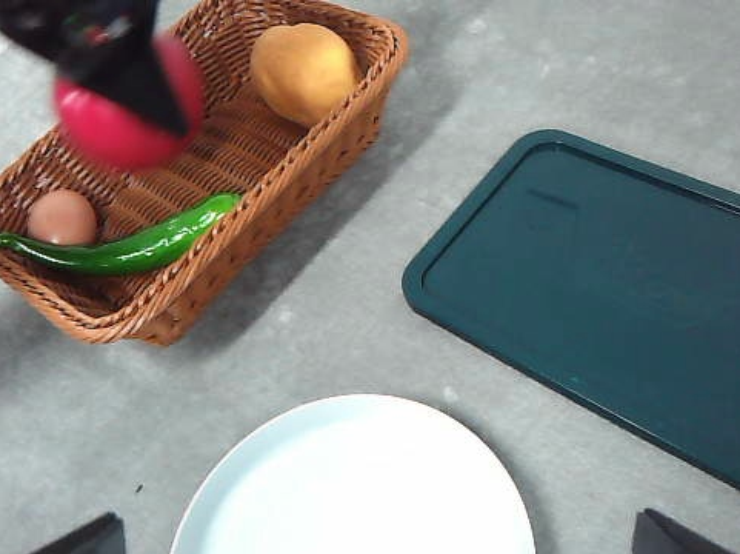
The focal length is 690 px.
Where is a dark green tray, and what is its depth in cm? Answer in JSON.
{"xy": [643, 308], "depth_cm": 38.8}
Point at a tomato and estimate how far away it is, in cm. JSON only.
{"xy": [122, 116], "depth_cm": 38.2}
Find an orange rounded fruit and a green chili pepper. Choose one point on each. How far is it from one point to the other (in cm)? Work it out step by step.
Orange rounded fruit: at (302, 70), depth ≈ 46.0 cm
Green chili pepper: at (128, 245), depth ≈ 45.5 cm
Gap in the image plane ≈ 16.3 cm
Depth gap = 46.0 - 45.5 = 0.5 cm
Straight-line distance = √(gap in the image plane² + depth gap²) = √(16.3² + 0.5²) = 16.3 cm
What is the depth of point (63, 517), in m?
0.41
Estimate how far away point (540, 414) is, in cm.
37.4
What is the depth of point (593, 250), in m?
0.42
